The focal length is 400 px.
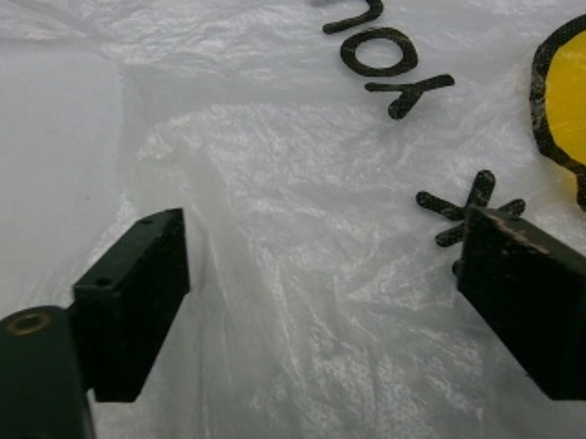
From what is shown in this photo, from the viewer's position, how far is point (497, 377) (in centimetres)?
11.1

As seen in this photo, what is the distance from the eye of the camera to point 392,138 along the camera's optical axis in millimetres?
145

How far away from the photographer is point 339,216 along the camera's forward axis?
132 millimetres

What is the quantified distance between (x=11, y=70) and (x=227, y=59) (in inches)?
3.49

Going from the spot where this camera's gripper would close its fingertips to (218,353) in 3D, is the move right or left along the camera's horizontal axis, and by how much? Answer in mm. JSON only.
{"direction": "left", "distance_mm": 29}

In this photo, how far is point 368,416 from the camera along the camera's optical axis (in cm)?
10.8

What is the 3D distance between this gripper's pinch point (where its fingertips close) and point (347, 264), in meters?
0.018

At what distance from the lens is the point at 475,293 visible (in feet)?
0.308

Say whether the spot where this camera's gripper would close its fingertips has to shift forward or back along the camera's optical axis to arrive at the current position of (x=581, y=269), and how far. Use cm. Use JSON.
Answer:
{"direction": "back", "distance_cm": 4.2}

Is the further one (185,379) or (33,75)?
(33,75)

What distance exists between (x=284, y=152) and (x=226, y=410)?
0.085m

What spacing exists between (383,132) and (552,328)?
9.1 centimetres

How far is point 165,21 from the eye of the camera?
0.165 meters

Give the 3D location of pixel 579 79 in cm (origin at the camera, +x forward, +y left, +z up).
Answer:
(14.3, -10.3, 5.0)

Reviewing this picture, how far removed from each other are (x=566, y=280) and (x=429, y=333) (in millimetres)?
53

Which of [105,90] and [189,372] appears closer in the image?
[189,372]

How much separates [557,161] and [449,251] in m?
0.053

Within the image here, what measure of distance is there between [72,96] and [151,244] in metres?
0.110

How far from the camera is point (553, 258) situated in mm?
73

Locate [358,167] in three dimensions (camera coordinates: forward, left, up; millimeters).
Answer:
(140, -23, 18)

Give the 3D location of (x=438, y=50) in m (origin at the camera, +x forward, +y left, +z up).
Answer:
(0.164, -0.060, 0.070)

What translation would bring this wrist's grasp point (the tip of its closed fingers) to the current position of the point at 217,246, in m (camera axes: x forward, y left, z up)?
(0.014, 0.031, 0.000)

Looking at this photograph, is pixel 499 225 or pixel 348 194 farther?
pixel 348 194

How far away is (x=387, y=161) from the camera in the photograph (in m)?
0.141

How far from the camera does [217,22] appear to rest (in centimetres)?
16.5
